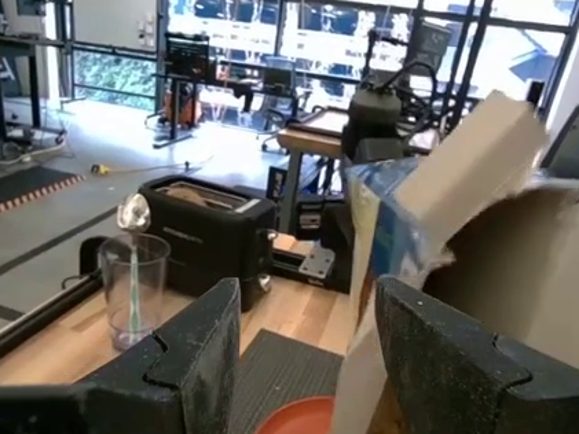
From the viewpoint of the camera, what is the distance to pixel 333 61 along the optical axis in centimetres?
439.9

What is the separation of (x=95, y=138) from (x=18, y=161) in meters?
1.043

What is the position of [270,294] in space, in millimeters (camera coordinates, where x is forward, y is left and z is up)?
(772, 34, -135)

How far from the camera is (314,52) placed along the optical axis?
4.423m

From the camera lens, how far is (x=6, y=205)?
9.346 ft

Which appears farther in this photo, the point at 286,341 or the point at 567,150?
the point at 567,150

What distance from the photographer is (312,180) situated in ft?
7.744

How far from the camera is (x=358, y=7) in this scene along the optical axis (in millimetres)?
4219

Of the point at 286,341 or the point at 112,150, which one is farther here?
the point at 112,150

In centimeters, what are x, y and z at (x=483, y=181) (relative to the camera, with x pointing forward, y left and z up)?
(18.0, -7.6, 1.4)

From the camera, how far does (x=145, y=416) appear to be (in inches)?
1.81

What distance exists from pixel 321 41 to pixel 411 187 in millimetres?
4527

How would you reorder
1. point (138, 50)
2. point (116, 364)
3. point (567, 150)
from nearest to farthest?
point (116, 364), point (567, 150), point (138, 50)

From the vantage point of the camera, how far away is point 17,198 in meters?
2.962

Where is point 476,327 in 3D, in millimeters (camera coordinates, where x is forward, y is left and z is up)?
(78, -32, -19)

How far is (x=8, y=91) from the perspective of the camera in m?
4.187

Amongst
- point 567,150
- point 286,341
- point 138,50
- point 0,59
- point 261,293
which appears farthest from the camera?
point 138,50

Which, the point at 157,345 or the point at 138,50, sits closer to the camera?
the point at 157,345

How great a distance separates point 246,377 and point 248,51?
4.411 meters

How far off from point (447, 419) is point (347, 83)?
178.06 inches

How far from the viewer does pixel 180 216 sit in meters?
0.685

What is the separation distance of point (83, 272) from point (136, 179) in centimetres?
305.3

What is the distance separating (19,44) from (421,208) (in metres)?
4.256
